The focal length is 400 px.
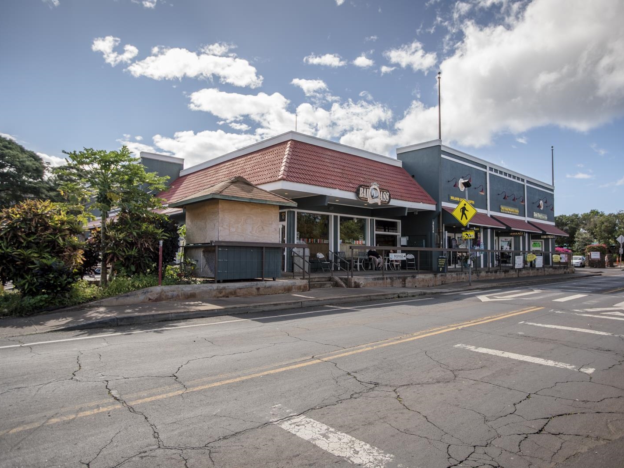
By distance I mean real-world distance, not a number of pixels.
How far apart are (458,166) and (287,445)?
26.0m

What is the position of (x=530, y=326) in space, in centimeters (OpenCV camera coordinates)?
(479, 201, 861)

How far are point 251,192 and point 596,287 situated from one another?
53.1ft

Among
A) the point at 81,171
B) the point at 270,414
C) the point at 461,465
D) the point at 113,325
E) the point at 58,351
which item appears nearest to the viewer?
the point at 461,465

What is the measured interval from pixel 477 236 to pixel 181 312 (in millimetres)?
24858

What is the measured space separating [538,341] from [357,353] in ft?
11.5

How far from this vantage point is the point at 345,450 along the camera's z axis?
130 inches

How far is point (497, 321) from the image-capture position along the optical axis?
9.12 m

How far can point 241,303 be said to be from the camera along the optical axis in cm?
1155

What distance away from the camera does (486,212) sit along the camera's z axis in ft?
95.2

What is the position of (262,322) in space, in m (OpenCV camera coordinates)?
(-1.12, 2.04, 9.31)

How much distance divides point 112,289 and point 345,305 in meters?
6.75

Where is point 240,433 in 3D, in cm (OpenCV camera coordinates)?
(-63, 178, 361)

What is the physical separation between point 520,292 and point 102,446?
52.9ft

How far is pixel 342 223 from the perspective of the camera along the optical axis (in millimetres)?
22498

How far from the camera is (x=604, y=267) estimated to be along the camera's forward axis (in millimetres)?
41316

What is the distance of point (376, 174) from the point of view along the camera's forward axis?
2221 cm

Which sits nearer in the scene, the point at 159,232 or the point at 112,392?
the point at 112,392

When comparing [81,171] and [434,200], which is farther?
[434,200]

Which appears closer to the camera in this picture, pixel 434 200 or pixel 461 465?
pixel 461 465

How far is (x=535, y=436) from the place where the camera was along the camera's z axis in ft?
11.8

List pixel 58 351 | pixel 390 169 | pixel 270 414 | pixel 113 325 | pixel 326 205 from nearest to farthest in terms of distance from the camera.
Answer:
pixel 270 414
pixel 58 351
pixel 113 325
pixel 326 205
pixel 390 169

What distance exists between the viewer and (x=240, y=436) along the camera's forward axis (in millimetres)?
3546
